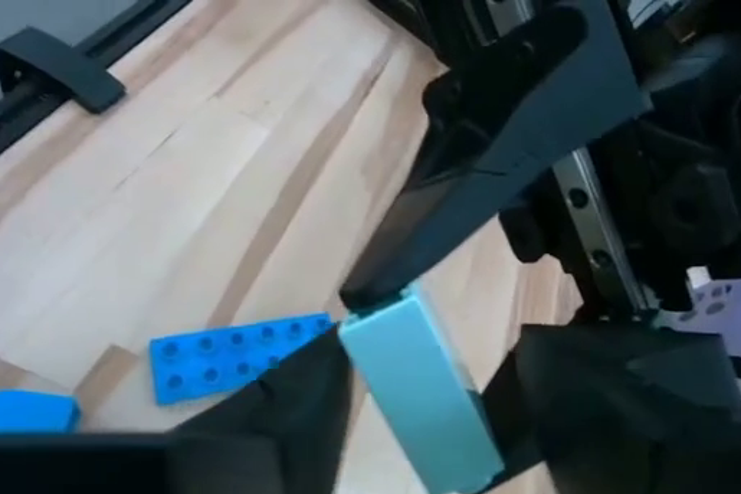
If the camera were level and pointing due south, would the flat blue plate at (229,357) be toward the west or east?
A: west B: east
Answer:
B
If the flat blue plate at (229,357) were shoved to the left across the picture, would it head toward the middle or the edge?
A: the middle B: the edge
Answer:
B
